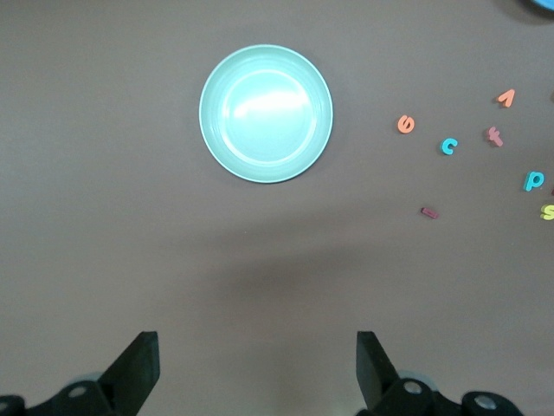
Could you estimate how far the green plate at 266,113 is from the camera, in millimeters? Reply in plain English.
The depth is 511 millimeters.

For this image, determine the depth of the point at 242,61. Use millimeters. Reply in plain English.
486 millimeters or so.

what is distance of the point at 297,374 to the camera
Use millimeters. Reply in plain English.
Approximately 602 millimeters.

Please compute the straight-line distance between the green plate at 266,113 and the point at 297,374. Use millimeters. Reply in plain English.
About 455 millimeters.

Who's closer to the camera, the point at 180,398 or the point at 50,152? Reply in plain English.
Looks like the point at 50,152.

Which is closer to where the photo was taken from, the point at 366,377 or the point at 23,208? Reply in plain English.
The point at 366,377.

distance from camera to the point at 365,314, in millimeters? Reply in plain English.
That's 581 millimeters.

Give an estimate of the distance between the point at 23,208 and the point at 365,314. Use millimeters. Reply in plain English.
Straight line: 597 millimeters.

